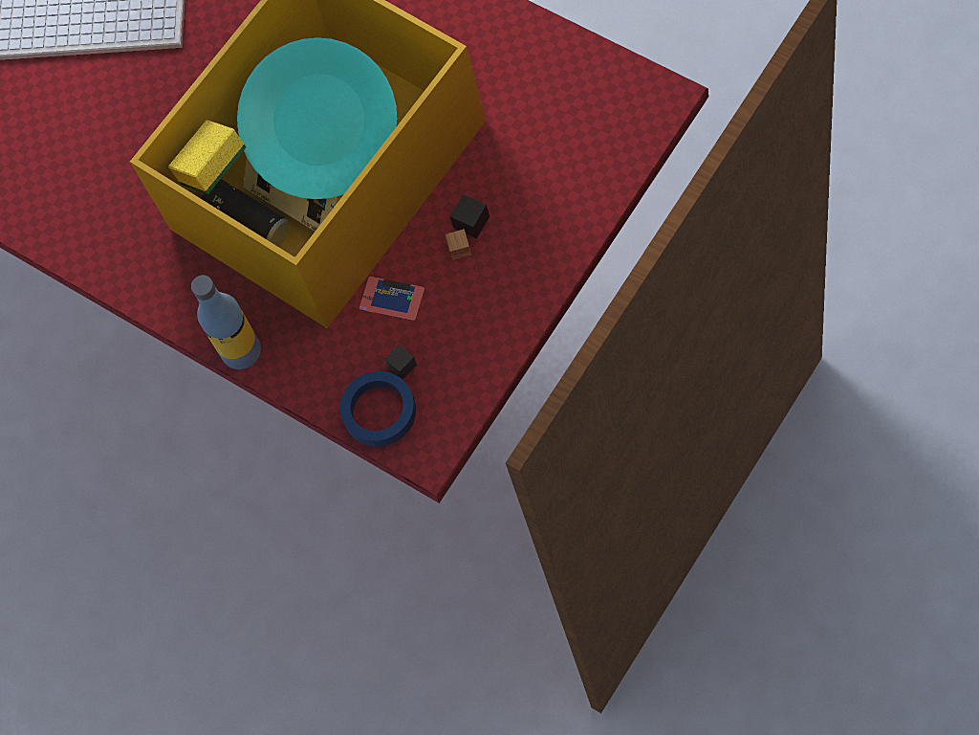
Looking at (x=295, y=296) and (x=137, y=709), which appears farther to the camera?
(x=137, y=709)

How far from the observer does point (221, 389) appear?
406.8cm

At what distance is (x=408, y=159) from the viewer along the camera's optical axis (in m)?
3.092

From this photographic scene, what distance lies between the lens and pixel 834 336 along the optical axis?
3.955 m

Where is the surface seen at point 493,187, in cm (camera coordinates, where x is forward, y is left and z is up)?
(321.5, -0.6, 26.7)

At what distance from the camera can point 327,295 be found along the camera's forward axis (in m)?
3.101

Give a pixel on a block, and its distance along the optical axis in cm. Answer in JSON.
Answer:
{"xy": [469, 215], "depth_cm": 315.8}

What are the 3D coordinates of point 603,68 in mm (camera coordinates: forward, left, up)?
(3267, -172, 449)

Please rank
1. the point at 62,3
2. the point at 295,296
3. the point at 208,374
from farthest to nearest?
the point at 208,374, the point at 62,3, the point at 295,296

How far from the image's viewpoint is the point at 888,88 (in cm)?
413.0

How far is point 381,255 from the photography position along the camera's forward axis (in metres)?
3.191

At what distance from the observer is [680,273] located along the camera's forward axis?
110.02 inches

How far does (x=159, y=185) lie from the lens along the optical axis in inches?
120.61

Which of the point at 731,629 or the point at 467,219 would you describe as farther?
the point at 731,629

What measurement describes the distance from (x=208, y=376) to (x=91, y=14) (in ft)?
2.931

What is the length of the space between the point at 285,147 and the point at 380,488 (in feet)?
3.241

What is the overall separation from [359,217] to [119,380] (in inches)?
46.84

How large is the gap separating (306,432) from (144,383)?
0.333 metres
